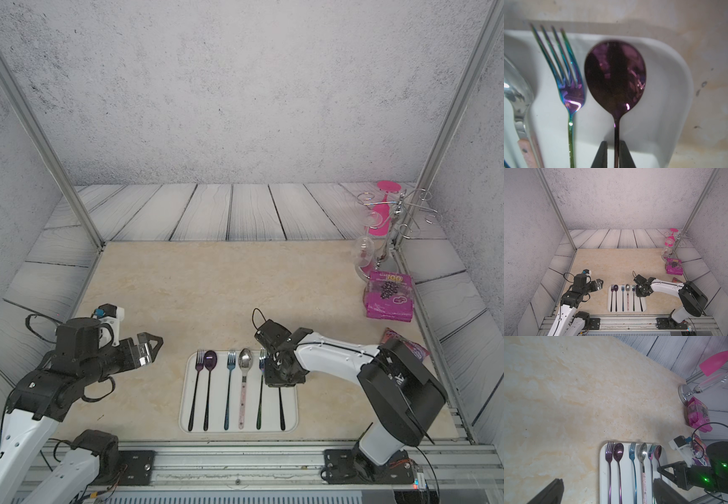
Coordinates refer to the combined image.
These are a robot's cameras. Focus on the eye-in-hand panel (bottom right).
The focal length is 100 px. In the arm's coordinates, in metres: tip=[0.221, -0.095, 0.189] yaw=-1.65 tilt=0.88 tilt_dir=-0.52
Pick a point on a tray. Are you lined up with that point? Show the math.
Tray: at (602, 469)
Going straight down, the gripper lands at: (571, 464)
Gap right in the image ≈ 0.083 m
Gap up in the image ≈ -0.014 m
Image right, in the arm's axes = (cos(yaw), sin(yaw)) = (cos(-1.65), sin(-1.65)) = (-0.079, -0.997)
Image up, in the arm's axes = (-sin(yaw), cos(yaw)) = (0.997, -0.079)
Move = gap right × image right + gap up × image up = 0.083 × (-0.079, -0.997) + (-0.014) × (0.997, -0.079) = (-0.021, -0.082) m
New position = tip + move = (0.221, -0.095) + (-0.021, -0.082) = (0.200, -0.177) m
Distance to move = √((-0.021)² + (-0.082)²) = 0.085 m
Lined up (within 0.02 m)? 0.085 ≥ 0.02, so no
